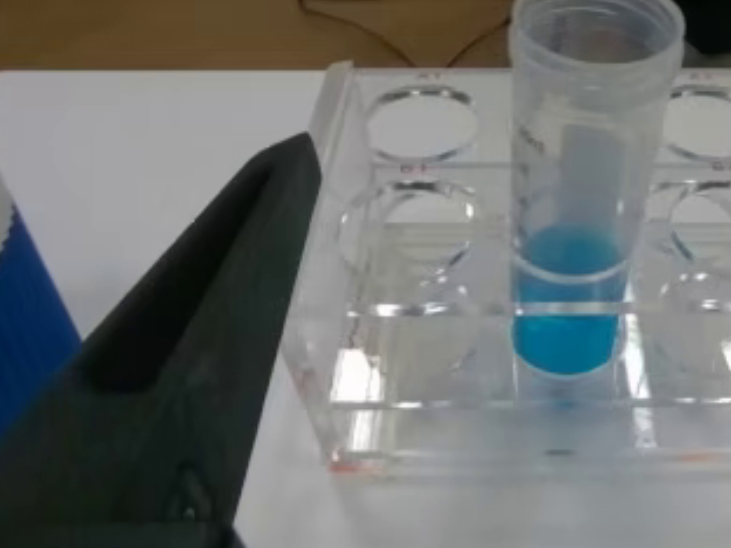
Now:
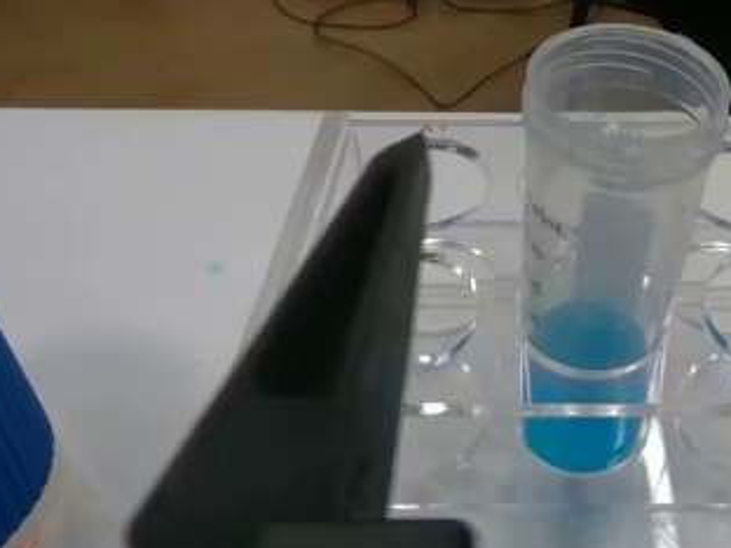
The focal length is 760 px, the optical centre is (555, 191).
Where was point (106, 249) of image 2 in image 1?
[126, 197]
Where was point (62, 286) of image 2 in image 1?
[88, 231]
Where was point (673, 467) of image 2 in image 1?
[648, 367]
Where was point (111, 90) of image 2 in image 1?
[96, 63]
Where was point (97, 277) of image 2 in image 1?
[120, 222]
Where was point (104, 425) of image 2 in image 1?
hidden
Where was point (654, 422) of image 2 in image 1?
[630, 328]
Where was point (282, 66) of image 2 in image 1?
[268, 38]
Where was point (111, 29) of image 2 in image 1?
[94, 2]
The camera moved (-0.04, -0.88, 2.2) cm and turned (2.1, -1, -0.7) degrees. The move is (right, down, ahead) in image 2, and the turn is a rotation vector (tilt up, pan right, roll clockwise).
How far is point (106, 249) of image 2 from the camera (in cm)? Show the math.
In image 1: (126, 197)
Lens distortion: small
With the camera's turn undone = (126, 197) rotated by (-2.1, 1, 0.7) degrees = (143, 220)
Parallax in x = 143 - 106 = 37 px
Pixels from centre = 143 - 555 = -412 px
Depth = (focal length * move right - pixels from centre * move ahead) / parallax = (760 * (-0.04) - (-412) * 2.2) / 37 = (-30.4 - (-906.4)) / 37 = 876 / 37 = 23.7 cm
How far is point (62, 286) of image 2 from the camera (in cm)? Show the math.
In image 1: (88, 231)
Lens distortion: small
With the camera's turn undone = (88, 231) rotated by (-2.1, 1, 0.7) degrees = (104, 253)
Parallax in x = 104 - 62 = 42 px
Pixels from centre = 104 - 555 = -451 px
Depth = (focal length * move right - pixels from centre * move ahead) / parallax = (760 * (-0.04) - (-451) * 2.2) / 42 = (-30.4 - (-992.2)) / 42 = 961.8 / 42 = 22.9 cm
